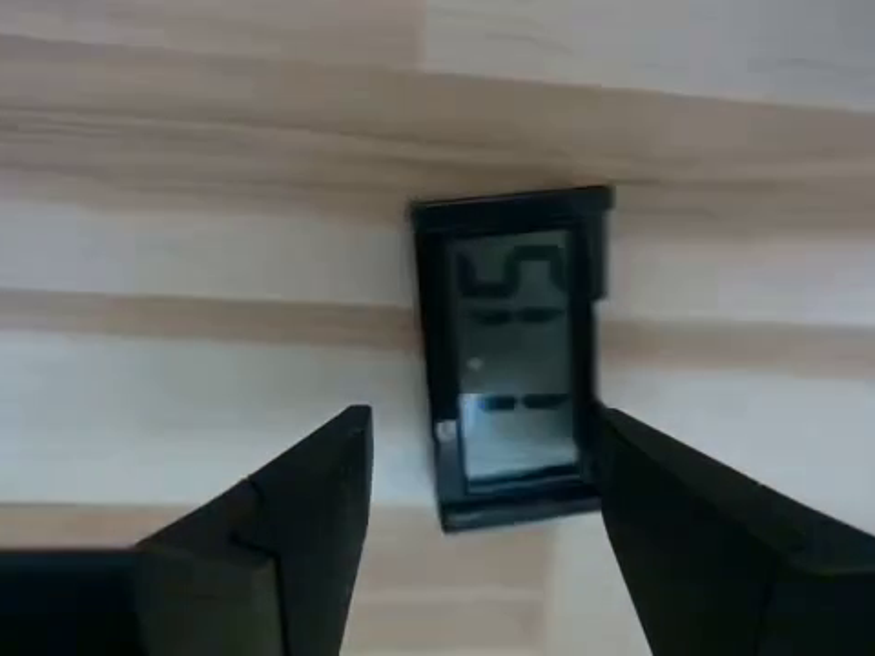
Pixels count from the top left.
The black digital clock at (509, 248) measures 0.033 meters across.
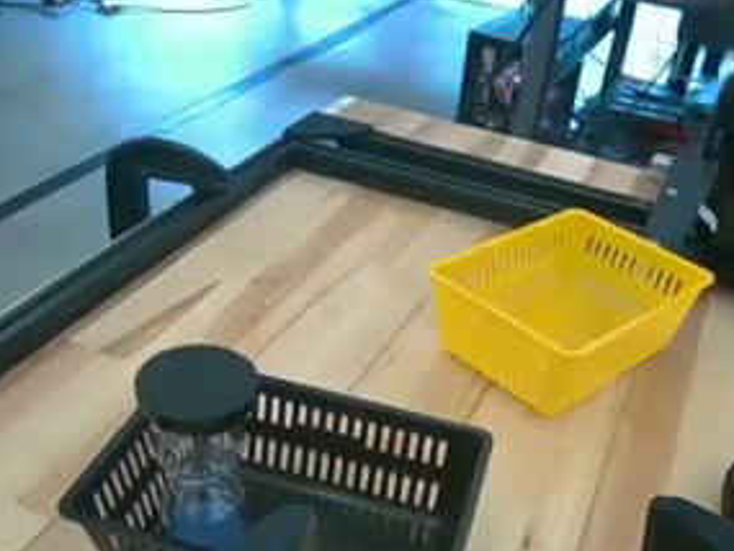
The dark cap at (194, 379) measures 0.043 meters across.
